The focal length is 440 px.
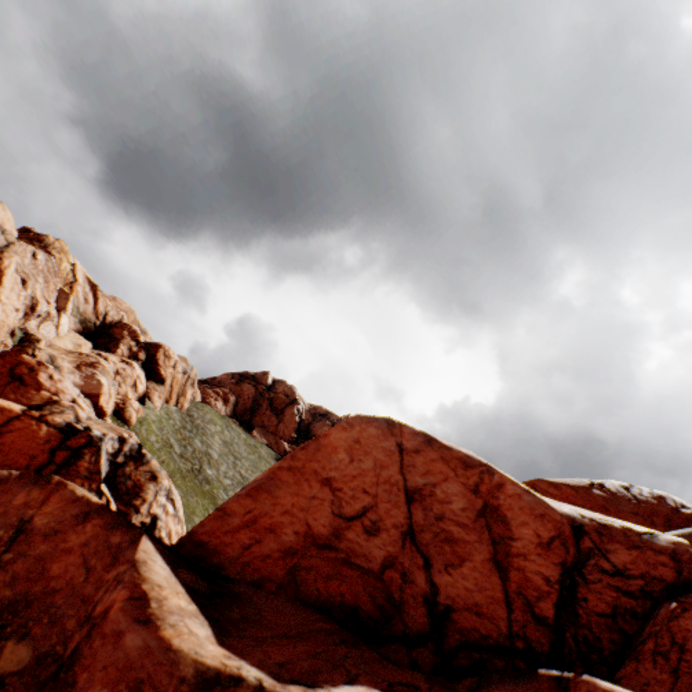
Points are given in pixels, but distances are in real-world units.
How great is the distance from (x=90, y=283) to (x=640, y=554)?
50.6 metres

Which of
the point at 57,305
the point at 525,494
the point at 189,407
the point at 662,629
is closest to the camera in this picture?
the point at 662,629

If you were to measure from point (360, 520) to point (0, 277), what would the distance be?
2470cm

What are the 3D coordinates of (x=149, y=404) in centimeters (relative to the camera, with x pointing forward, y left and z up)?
(4461, 2005, -613)

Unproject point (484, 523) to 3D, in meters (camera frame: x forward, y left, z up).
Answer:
(19.01, -6.00, -7.75)

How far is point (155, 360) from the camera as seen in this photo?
48300 mm

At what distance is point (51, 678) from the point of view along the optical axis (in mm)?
9521

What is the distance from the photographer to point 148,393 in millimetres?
45966

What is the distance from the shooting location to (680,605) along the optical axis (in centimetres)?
1322

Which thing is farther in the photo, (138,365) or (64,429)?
(138,365)

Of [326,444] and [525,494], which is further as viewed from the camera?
[326,444]

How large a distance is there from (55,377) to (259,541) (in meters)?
11.7

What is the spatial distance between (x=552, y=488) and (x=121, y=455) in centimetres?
2522

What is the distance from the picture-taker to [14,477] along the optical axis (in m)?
14.3

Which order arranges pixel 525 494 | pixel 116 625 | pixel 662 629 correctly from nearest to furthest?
pixel 116 625 → pixel 662 629 → pixel 525 494

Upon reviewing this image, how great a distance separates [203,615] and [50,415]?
11714mm

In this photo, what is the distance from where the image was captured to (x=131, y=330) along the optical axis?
1868 inches

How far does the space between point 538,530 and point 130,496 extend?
55.8ft

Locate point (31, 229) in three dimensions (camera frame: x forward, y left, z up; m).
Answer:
(40.23, 28.80, 10.50)

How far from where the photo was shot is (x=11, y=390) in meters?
18.1

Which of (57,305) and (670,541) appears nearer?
(670,541)

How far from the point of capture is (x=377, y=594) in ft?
56.4

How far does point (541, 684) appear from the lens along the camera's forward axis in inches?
427
